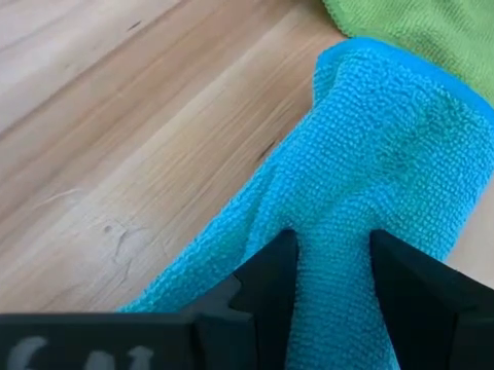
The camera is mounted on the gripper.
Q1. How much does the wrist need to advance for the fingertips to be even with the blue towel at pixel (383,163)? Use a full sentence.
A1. The approach depth from the fingertips to the blue towel at pixel (383,163) is about 8 millimetres.

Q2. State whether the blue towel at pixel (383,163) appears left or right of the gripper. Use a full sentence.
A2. In this image, the blue towel at pixel (383,163) sits on the gripper's right.

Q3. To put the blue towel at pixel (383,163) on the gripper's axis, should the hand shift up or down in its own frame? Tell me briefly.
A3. You'd move up.

